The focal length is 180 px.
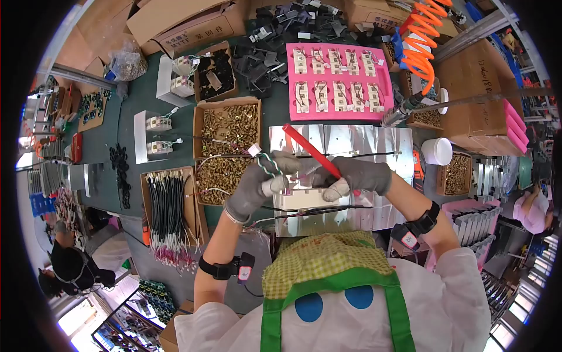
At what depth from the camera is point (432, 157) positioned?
0.51 metres

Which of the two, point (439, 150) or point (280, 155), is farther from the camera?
point (439, 150)

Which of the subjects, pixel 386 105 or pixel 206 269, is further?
pixel 386 105

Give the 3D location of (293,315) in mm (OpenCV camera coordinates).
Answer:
(2, 168, 169)

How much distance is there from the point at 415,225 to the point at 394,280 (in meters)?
0.14

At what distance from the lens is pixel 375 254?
0.27m

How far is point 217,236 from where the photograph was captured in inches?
11.29

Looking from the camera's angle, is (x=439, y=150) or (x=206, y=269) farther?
(x=439, y=150)

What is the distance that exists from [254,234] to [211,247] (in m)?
0.30

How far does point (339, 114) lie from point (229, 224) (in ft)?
1.31

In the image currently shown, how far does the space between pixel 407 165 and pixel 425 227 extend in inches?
11.95

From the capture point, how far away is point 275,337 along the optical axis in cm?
14.0

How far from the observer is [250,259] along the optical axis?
0.33 m

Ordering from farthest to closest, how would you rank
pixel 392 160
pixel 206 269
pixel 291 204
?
1. pixel 392 160
2. pixel 206 269
3. pixel 291 204

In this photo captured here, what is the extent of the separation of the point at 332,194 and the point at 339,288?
137 millimetres

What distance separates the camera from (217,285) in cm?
29.4

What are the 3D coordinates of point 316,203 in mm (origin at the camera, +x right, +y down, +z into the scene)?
(38, 41, 270)

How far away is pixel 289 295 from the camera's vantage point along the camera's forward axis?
0.638 ft

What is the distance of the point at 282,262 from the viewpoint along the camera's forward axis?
308mm

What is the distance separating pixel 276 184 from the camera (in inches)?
9.89

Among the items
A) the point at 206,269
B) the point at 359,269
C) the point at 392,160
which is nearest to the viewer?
the point at 359,269

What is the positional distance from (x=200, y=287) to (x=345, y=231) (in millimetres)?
421

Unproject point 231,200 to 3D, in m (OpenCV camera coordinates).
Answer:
(-0.099, 0.041, 0.285)
